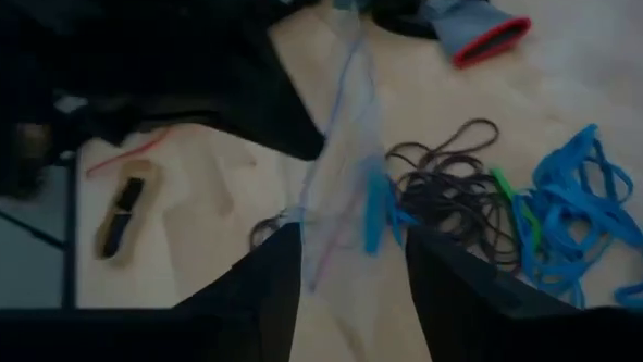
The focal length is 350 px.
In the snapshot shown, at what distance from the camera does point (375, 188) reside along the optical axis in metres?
0.335

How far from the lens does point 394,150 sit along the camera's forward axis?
1.156 ft

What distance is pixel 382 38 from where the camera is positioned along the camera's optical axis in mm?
453

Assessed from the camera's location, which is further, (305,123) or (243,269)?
(305,123)

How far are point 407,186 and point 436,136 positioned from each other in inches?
2.52

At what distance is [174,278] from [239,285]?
326 millimetres

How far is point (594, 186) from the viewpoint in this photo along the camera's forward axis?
273 mm

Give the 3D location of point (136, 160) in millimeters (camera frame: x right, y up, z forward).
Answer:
(-246, 27, 463)

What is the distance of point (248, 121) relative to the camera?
14.4cm

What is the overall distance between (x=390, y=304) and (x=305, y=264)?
0.083 m

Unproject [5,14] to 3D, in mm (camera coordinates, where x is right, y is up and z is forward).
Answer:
(-96, 51, 105)

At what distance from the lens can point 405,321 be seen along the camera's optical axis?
0.871 ft

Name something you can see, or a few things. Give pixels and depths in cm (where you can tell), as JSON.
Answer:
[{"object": "light wooden table", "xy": [609, 82], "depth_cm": 31.8}, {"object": "clear plastic bag", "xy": [341, 157]}]

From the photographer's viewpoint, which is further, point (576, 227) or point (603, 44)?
point (603, 44)

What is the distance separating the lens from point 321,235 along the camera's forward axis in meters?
0.327

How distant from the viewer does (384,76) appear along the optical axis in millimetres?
414

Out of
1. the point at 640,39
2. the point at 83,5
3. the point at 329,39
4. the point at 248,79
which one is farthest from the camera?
the point at 329,39

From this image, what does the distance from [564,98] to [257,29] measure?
308mm
